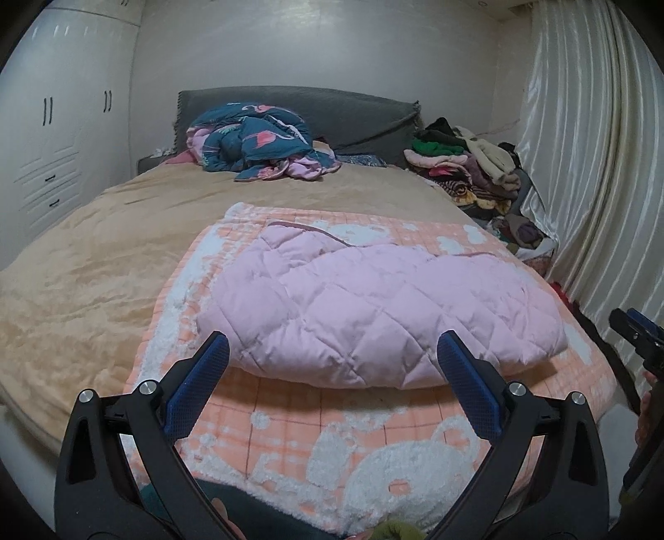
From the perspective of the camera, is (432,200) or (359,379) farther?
(432,200)

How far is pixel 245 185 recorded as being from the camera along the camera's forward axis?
106.9cm

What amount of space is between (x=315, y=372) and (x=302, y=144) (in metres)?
1.24

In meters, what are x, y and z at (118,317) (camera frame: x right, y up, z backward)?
(-0.374, -0.093, -0.323)

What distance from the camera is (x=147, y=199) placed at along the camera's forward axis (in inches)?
33.39

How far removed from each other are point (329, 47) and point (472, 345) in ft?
8.24

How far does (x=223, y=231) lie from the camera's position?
0.63 m

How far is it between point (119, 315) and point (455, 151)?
212.0 cm

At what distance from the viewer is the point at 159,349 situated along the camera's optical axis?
0.28m

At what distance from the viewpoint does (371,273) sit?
340mm

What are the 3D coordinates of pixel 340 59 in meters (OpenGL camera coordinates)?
(0.071, 1.857, -1.761)

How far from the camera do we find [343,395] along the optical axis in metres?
0.29

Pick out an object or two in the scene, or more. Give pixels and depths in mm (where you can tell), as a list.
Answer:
- bed (103, 258)
- orange-and-white blanket (332, 432): 248 mm
- pink quilted jacket (373, 308): 288 mm

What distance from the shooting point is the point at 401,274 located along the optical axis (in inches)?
13.92

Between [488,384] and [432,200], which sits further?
[432,200]

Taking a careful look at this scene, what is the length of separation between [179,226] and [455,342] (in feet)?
2.52

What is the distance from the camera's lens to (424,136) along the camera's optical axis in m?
1.78

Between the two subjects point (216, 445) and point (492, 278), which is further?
point (492, 278)
